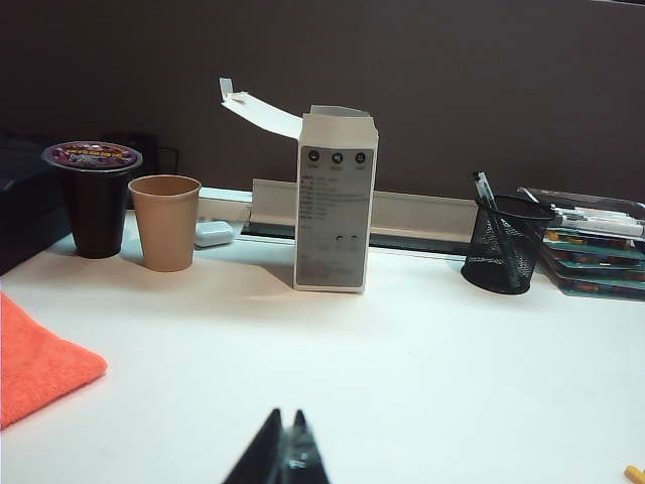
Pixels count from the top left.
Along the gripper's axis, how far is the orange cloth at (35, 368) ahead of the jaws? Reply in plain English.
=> About 7.4 inches, forward only.
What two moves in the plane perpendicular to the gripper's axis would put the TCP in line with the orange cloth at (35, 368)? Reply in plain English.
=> Move the gripper 8.4 inches left and 6.6 inches down.
